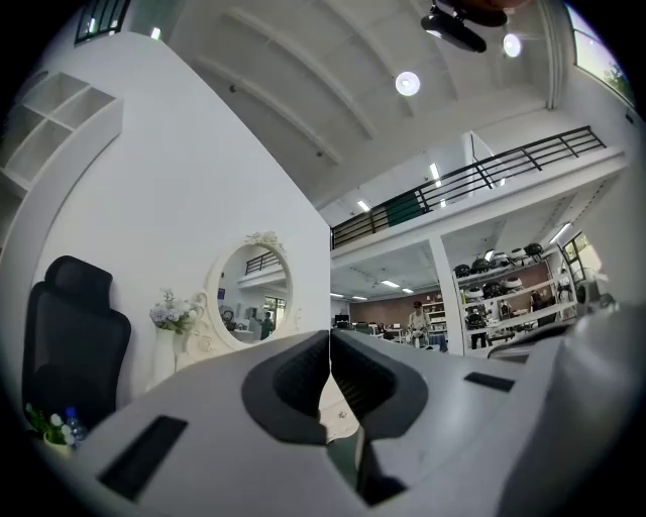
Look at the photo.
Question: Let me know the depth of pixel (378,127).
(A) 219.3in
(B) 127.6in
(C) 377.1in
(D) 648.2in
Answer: B

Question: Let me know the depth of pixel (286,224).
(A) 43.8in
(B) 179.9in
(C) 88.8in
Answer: A

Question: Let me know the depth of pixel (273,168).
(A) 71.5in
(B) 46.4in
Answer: B

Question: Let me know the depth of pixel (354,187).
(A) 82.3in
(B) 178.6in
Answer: B

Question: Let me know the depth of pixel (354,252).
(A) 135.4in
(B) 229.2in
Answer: A

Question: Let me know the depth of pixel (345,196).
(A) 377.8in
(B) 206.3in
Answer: B

